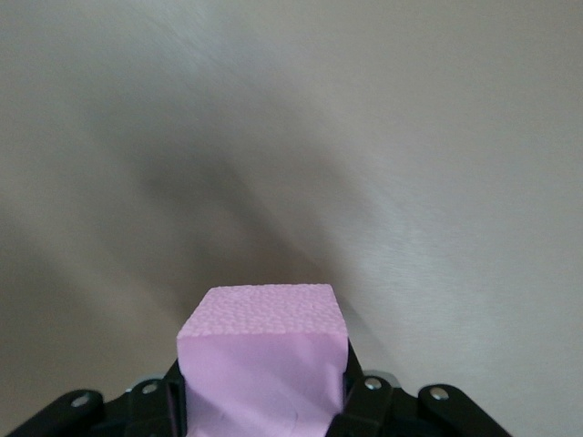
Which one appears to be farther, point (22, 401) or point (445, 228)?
point (22, 401)

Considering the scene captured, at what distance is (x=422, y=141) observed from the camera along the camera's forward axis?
189mm

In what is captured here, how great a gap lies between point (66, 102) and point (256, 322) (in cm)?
17.3

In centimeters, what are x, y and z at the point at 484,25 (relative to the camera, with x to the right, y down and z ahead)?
(10.0, -10.2, 18.3)

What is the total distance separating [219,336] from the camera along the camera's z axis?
0.118m

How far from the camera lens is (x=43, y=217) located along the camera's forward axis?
8.08 inches

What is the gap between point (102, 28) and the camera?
0.640 ft

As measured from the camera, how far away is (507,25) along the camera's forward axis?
0.182 meters

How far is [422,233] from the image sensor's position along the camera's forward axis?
0.631 ft

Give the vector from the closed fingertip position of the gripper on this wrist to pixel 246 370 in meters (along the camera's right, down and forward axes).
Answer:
(-0.005, -0.009, -0.045)

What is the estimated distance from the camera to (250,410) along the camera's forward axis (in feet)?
0.391

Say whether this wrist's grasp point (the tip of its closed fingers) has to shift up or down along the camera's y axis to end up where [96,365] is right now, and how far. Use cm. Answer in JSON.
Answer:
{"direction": "down", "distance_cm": 2.8}

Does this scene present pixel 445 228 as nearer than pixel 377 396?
No

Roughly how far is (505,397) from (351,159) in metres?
0.159

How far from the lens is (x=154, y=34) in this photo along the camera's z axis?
7.62 inches

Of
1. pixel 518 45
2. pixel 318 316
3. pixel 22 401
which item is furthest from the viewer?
pixel 22 401

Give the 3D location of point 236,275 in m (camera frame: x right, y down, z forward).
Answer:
(-0.033, 0.032, 0.200)

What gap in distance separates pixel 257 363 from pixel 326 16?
0.573ft

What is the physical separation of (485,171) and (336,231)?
0.086 meters

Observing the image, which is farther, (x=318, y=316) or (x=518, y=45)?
(x=518, y=45)

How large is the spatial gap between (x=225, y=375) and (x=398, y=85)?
163 mm

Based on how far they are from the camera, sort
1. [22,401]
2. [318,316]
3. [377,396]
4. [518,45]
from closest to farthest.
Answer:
[377,396] → [318,316] → [518,45] → [22,401]

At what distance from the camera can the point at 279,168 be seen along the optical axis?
0.195m

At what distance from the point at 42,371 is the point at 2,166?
0.126 m

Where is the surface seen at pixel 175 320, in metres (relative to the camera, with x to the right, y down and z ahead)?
(-0.069, 0.058, 0.205)

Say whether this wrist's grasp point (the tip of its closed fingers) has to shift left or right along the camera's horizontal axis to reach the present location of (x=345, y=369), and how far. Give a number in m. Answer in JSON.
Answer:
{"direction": "right", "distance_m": 0.029}

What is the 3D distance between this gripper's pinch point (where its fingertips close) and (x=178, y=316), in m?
0.069
